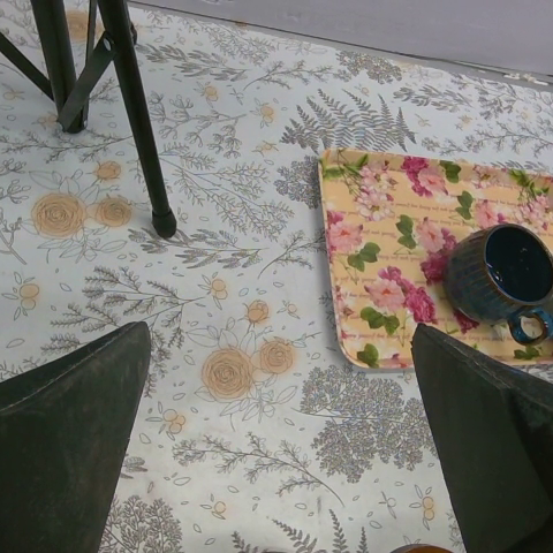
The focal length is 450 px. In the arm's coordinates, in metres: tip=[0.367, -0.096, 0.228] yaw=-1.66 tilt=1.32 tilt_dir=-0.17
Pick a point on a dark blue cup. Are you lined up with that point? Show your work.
Dark blue cup: at (519, 264)
Spot straight below the gripper: (200, 418)
Offset right in the picture ≈ 0.271 m
Offset up in the picture ≈ 0.142 m
Picture right, in the arm's axes = (cos(yaw), sin(yaw)) = (cos(-1.66), sin(-1.66)) = (-0.089, -0.996)
Picture up, in the arm's axes = (-sin(yaw), cos(yaw)) = (0.996, -0.089)
Move = offset right × picture right + offset up × picture up = 0.271 × (-0.089, -0.996) + 0.142 × (0.996, -0.089) = (0.117, -0.283) m
Goal = tip + move = (0.367, -0.096) + (0.117, -0.283) = (0.484, -0.379) m
Length of the move = √(0.117² + (-0.283)²) = 0.306 m
Lined up (within 0.02 m)? 0.306 ≥ 0.02, so no
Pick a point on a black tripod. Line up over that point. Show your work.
Black tripod: at (106, 48)
Spot straight below the gripper: (200, 418)
Offset right in the picture ≈ -0.085 m
Offset up in the picture ≈ 0.170 m
Picture right, in the arm's axes = (cos(yaw), sin(yaw)) = (cos(-1.66), sin(-1.66)) = (-0.089, -0.996)
Picture up, in the arm's axes = (-sin(yaw), cos(yaw)) = (0.996, -0.089)
Move = offset right × picture right + offset up × picture up = -0.085 × (-0.089, -0.996) + 0.170 × (0.996, -0.089) = (0.177, 0.070) m
Goal = tip + move = (0.367, -0.096) + (0.177, 0.070) = (0.544, -0.026) m
Length of the move = √(0.177² + 0.070²) = 0.190 m
Lined up before moving (within 0.02 m)? 0.190 ≥ 0.02, so no
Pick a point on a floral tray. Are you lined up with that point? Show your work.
Floral tray: at (399, 212)
Spot straight below the gripper: (200, 418)
Offset right in the picture ≈ 0.175 m
Offset up in the picture ≈ 0.201 m
Picture right, in the arm's axes = (cos(yaw), sin(yaw)) = (cos(-1.66), sin(-1.66)) = (-0.089, -0.996)
Picture up, in the arm's axes = (-sin(yaw), cos(yaw)) = (0.996, -0.089)
Move = offset right × picture right + offset up × picture up = 0.175 × (-0.089, -0.996) + 0.201 × (0.996, -0.089) = (0.185, -0.192) m
Goal = tip + move = (0.367, -0.096) + (0.185, -0.192) = (0.552, -0.288) m
Length of the move = √(0.185² + (-0.192)²) = 0.267 m
Lined up (within 0.02 m)? 0.267 ≥ 0.02, so no
